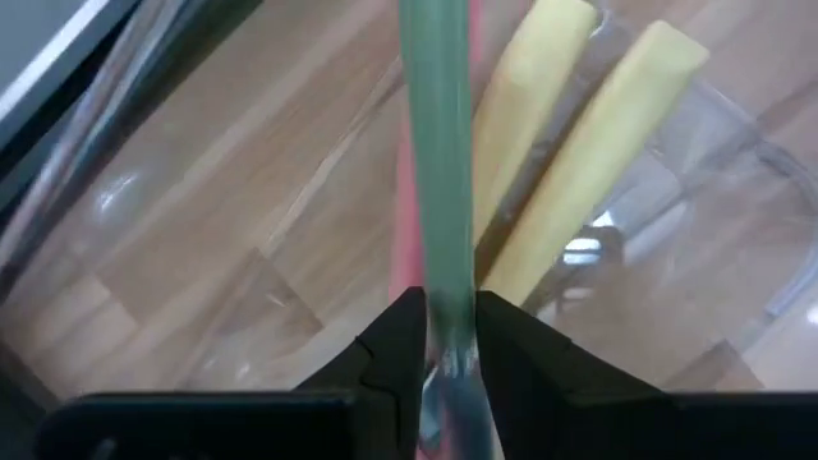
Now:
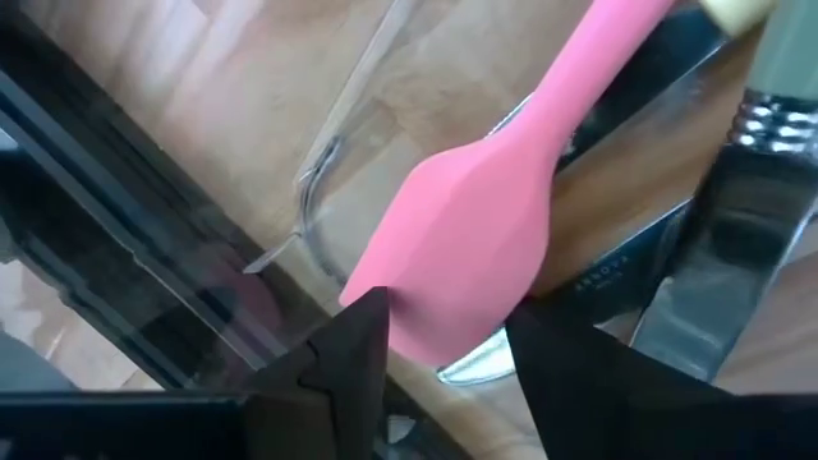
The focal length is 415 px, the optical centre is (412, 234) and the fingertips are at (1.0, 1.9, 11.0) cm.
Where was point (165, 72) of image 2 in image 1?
[88, 359]
